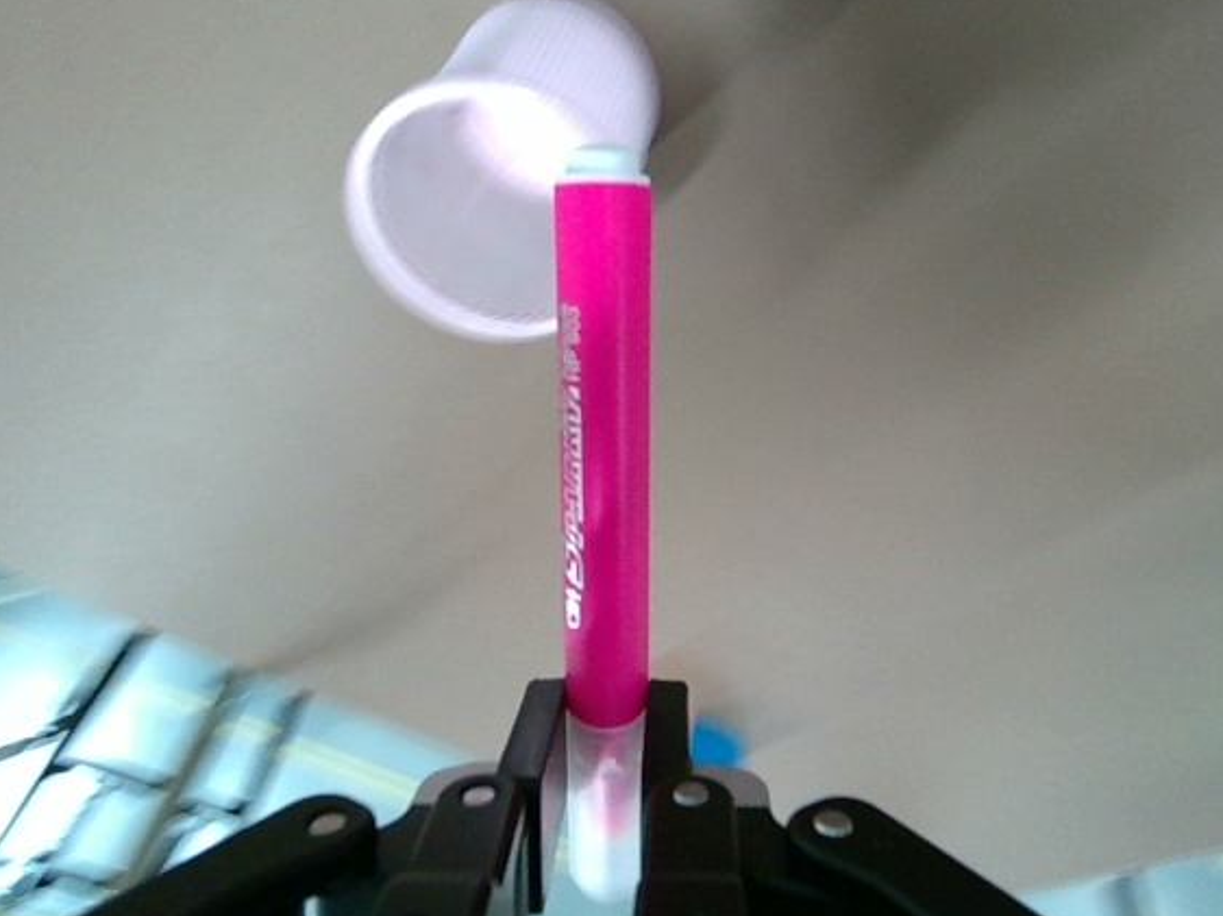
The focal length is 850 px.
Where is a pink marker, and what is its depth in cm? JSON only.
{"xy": [603, 190], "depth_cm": 11.4}
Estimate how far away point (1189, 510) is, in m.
0.45
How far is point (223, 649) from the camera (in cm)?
66.0
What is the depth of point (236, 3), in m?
0.32
